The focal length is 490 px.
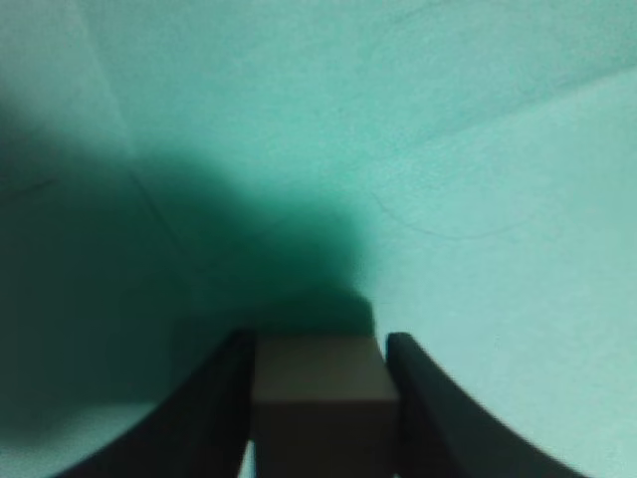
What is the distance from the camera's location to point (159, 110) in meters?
0.110

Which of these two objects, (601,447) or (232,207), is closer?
(232,207)

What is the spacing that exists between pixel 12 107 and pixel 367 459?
0.103 m

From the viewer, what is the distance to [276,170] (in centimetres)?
11.8

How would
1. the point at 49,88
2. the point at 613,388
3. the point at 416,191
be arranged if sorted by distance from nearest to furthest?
the point at 49,88, the point at 416,191, the point at 613,388

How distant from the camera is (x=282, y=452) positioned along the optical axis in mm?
94

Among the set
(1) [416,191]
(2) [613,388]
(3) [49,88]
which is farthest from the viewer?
(2) [613,388]

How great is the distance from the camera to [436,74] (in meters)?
0.122

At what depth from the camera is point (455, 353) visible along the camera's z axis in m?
0.138

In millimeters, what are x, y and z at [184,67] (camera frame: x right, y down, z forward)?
(-30, -34, 109)

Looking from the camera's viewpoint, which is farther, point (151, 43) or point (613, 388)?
point (613, 388)

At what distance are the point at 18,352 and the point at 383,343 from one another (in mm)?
89

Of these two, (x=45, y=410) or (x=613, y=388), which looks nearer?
(x=45, y=410)

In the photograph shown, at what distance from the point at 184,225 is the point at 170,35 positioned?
4.3 cm

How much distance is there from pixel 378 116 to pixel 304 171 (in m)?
0.023

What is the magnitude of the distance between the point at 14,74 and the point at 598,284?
0.517 ft

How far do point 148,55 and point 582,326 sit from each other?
0.451 feet

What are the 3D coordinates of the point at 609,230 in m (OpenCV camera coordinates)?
(0.082, 0.003, 0.140)

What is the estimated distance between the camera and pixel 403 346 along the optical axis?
10.5cm

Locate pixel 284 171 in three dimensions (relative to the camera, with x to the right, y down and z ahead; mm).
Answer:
(-9, -12, 119)

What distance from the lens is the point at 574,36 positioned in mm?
128

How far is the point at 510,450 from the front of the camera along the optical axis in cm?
6.8

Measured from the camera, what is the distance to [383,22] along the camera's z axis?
0.117 metres
